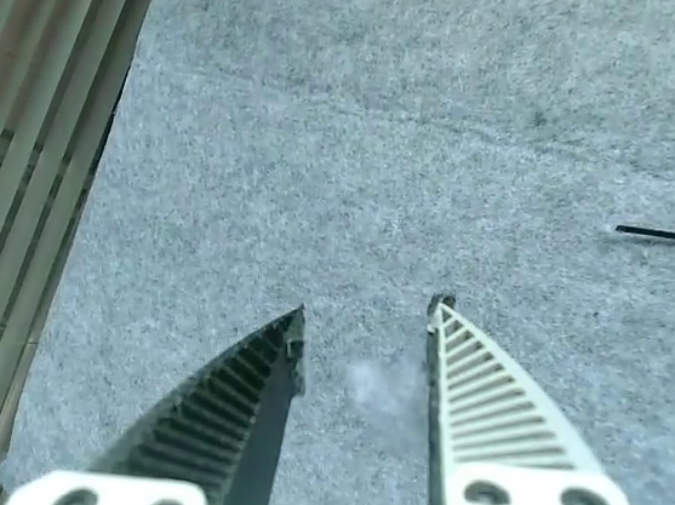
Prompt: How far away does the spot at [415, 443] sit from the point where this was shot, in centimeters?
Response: 25

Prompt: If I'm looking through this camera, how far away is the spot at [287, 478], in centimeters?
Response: 27

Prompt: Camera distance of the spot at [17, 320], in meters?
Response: 0.37

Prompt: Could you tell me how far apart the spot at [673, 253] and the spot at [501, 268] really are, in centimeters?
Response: 6

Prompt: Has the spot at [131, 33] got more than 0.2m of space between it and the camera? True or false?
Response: true

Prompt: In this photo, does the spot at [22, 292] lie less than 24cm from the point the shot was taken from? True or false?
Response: false

